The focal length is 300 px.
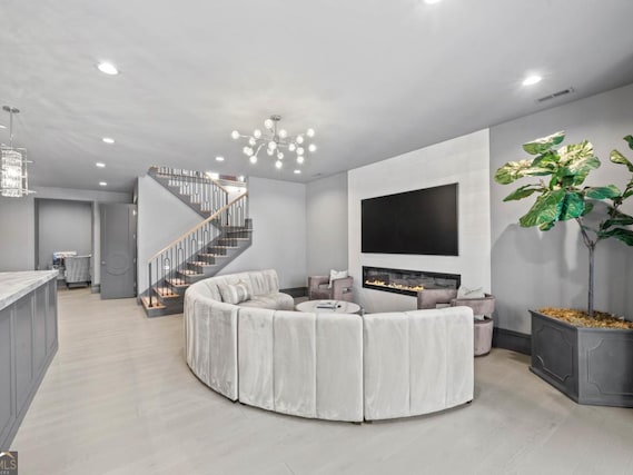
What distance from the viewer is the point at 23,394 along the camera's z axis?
2468 mm

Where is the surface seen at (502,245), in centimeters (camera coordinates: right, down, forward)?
(252, 10, 423)

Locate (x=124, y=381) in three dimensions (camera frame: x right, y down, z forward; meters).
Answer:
(-2.05, 1.52, 3.10)

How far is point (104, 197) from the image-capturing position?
8.79m

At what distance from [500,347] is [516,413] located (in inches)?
69.9

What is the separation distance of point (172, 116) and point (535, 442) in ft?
15.6

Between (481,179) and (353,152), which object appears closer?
(481,179)

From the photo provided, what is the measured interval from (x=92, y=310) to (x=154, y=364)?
151 inches

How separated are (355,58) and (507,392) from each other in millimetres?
3441

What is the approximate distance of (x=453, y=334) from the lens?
2.59 metres

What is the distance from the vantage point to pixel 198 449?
2091 mm

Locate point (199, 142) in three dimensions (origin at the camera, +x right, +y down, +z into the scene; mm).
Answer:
(-1862, -1502, 4671)

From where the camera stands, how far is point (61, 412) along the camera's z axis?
2516 millimetres

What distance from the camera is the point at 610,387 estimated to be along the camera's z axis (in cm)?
287

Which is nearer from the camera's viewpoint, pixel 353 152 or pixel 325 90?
pixel 325 90

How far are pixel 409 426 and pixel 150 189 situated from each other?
7130 mm

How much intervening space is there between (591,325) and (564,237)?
3.61ft

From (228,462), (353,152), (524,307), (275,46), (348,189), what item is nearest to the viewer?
(228,462)

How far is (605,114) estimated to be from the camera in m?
3.40

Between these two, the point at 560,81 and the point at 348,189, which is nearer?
the point at 560,81

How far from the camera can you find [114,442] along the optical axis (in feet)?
7.04

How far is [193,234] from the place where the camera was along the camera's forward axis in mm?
7690

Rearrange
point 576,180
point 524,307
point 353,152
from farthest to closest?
point 353,152 → point 524,307 → point 576,180
